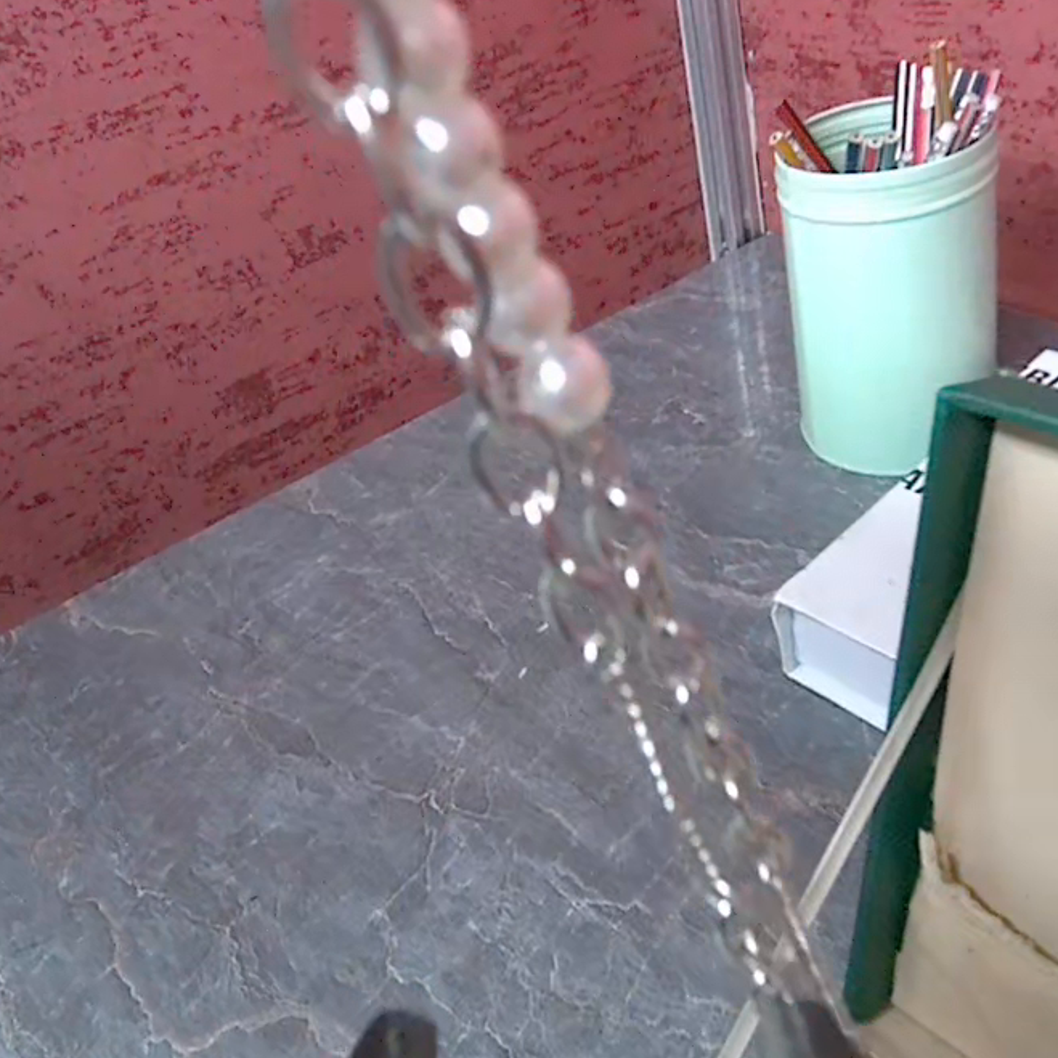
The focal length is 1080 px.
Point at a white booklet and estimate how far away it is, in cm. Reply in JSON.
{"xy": [843, 604], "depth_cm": 43.8}
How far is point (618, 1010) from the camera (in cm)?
36.3
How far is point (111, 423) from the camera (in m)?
0.676
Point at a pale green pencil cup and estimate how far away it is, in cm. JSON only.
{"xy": [885, 236], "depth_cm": 50.2}
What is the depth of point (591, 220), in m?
0.836
